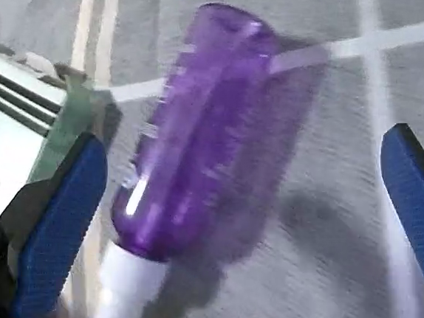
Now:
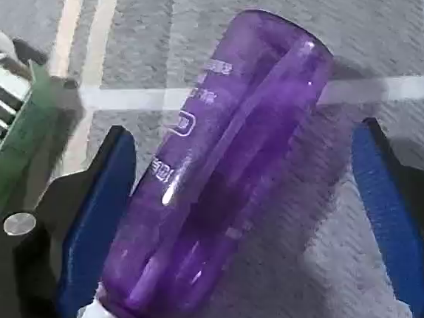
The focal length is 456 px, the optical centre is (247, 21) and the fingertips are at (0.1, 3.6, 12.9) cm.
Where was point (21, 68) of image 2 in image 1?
[59, 81]
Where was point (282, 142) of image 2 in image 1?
[241, 103]
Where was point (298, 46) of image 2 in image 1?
[246, 27]
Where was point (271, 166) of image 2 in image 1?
[238, 124]
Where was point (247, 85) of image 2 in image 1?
[209, 63]
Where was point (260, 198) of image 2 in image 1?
[232, 151]
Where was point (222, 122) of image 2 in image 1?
[192, 96]
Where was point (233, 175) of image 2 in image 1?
[205, 136]
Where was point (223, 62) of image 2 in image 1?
[190, 47]
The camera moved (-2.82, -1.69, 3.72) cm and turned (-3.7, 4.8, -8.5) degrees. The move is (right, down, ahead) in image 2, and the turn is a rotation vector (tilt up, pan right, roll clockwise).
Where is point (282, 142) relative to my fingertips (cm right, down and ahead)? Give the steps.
Same point in image 1: (241, 103)
Lens distortion: small
With the camera's turn undone = (241, 103) rotated by (3.7, -4.8, 8.5) degrees = (193, 69)
Shift in x = 193 - 282 = -89 px
Pixels from centre = 193 - 247 = -54 px
Depth = (focal length × move right - pixels from centre × move ahead) / shift = (456 × (-2.82) - (-54) × 3.72) / (-89) = (-1285.92 - (-200.88)) / (-89) = -1085.04 / (-89) = 12.2 cm
Right of the camera = (x - centre x) × depth / focal length = (282 - 247) × 12.2 / 456 = 0.9 cm
Down from the camera = (y - centre y) × depth / focal length = (142 - 21) × 12.2 / 456 = 3.2 cm
From the fingertips = (right, down, depth) - fingertips = (0.9, 3.2, 12.2) - (0.1, 3.6, 12.9) = (0.8, -0.4, -0.7) cm
Would closing now pinch that exact spot? yes
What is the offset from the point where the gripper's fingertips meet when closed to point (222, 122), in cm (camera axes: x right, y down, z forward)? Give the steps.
Same point in image 1: (192, 96)
Lens distortion: small
With the camera's turn undone = (192, 96) rotated by (3.7, -4.8, 8.5) degrees = (145, 55)
Shift in x = 145 - 222 = -77 px
Pixels from centre = 145 - 247 = -102 px
Depth = (focal length × move right - pixels from centre × move ahead) / shift = (456 × (-2.82) - (-102) × 3.72) / (-77) = (-1285.92 - (-379.44)) / (-77) = -906.48 / (-77) = 11.8 cm
Right of the camera = (x - centre x) × depth / focal length = (222 - 247) × 11.8 / 456 = -0.6 cm
Down from the camera = (y - centre y) × depth / focal length = (122 - 21) × 11.8 / 456 = 2.6 cm
From the fingertips = (right, down, depth) - fingertips = (-0.6, 2.6, 11.8) - (0.1, 3.6, 12.9) = (-0.7, -1.0, -1.1) cm
Would closing now pinch that exact spot? maybe
